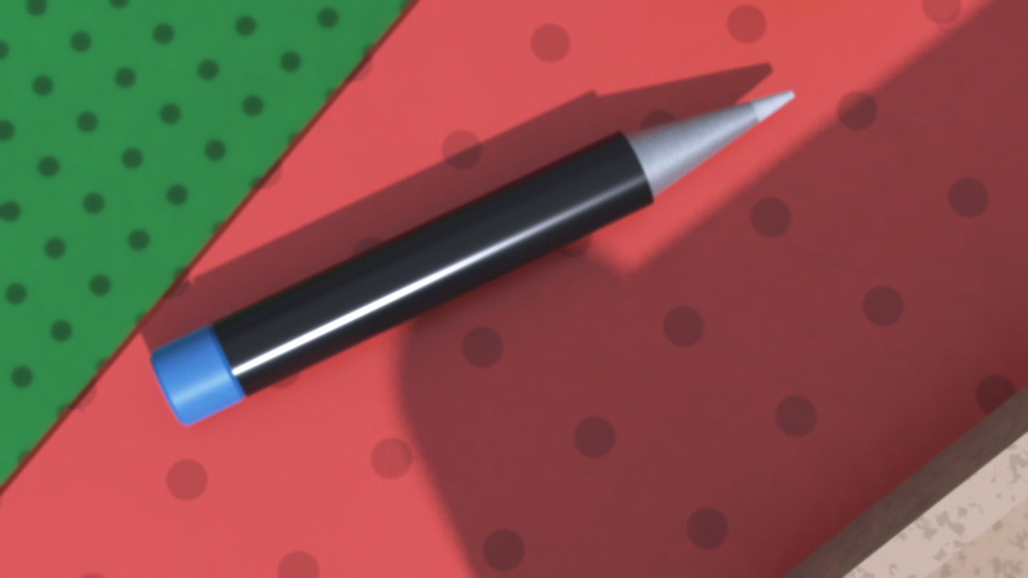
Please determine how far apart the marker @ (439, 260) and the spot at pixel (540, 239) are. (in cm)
The distance of the marker @ (439, 260) from the spot at pixel (540, 239) is about 2.1 centimetres.
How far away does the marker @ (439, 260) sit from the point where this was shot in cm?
In this image, the depth of the marker @ (439, 260) is roughly 42.1 centimetres.
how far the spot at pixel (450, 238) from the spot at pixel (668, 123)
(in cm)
The segment joining the spot at pixel (450, 238) and the spot at pixel (668, 123) has a length of 5.2 centimetres.
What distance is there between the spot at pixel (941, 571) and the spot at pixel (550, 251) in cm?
The straight-line distance between the spot at pixel (941, 571) and the spot at pixel (550, 251) is 10.4 centimetres.
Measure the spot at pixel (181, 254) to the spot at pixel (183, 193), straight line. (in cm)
The 3D distance between the spot at pixel (181, 254) and the spot at pixel (183, 193) comes to 3.3 centimetres.
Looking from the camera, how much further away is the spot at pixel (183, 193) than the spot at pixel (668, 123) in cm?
In this image, the spot at pixel (183, 193) is behind the spot at pixel (668, 123) by roughly 71.0 centimetres.
